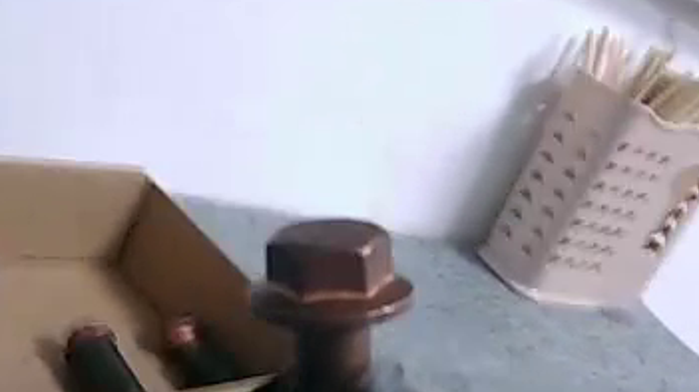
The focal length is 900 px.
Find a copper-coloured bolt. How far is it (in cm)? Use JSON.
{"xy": [333, 279], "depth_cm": 11.0}
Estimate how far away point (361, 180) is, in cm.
61.5
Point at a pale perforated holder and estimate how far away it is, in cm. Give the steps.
Pixel: (612, 188)
Endpoints: (563, 300), (649, 110)
Size in the image = sqrt((649 - 563)^2 + (300 - 110)^2) = 209 px
Actual size: about 15.8 cm
Distance = focal length * actual size / size in the image = 900 * 15.8 / 209 = 68.0 cm
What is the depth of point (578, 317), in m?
0.676
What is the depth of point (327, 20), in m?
0.533
